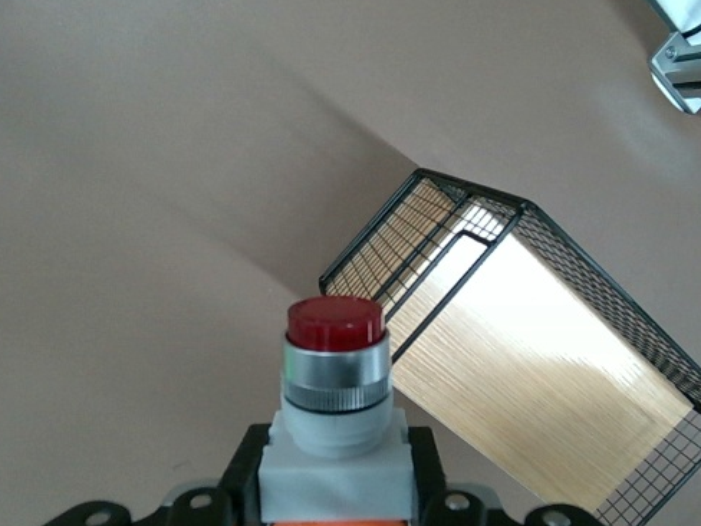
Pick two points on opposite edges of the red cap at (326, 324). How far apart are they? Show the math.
Actual size ≈ 2.2 cm
Edge pixels: (289, 324), (384, 324)
Size in the image = 384 - 289 = 95 px
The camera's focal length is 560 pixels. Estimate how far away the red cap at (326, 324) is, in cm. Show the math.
Depth = focal length * actual size / size in the image = 560 * 2.2 / 95 = 13.0 cm
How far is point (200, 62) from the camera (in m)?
0.503
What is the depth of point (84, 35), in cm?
48.2
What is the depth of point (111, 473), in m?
0.583
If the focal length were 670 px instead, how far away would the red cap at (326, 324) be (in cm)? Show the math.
Depth = focal length * actual size / size in the image = 670 * 2.2 / 95 = 15.5 cm
